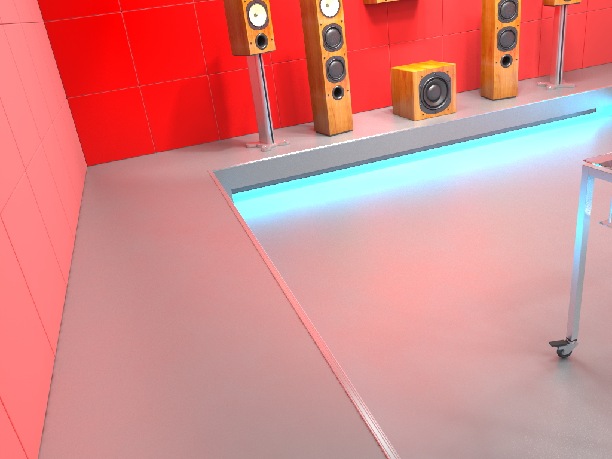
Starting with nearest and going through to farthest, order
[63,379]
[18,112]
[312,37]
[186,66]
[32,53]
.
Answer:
[63,379] < [18,112] < [32,53] < [312,37] < [186,66]

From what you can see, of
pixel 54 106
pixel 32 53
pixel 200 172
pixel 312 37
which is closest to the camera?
pixel 32 53

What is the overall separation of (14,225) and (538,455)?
65.2 inches

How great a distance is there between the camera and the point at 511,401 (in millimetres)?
1630

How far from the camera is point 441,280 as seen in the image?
2.33 meters

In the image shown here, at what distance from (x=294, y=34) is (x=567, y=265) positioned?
2687mm

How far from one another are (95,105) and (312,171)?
5.34 feet

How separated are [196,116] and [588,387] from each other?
10.6 feet

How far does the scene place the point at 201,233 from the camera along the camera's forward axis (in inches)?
97.8

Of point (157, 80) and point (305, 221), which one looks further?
point (157, 80)

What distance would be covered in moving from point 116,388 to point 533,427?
1209 mm

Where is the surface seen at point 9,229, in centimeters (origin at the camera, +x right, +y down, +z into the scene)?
(-87, 0, 156)

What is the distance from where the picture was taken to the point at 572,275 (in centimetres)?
166

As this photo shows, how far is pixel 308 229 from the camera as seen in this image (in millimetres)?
2998

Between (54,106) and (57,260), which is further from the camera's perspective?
(54,106)

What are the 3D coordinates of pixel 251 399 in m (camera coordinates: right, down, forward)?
(-0.14, 0.45, 1.41)

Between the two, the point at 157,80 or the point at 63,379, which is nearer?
the point at 63,379

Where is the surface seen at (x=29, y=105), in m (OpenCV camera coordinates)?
(-1.21, -0.54, 2.32)

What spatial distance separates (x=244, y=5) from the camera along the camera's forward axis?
10.9 feet

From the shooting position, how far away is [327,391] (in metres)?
1.41

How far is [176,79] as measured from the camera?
12.8ft

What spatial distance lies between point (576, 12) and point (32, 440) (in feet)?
17.4

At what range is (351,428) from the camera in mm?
1280
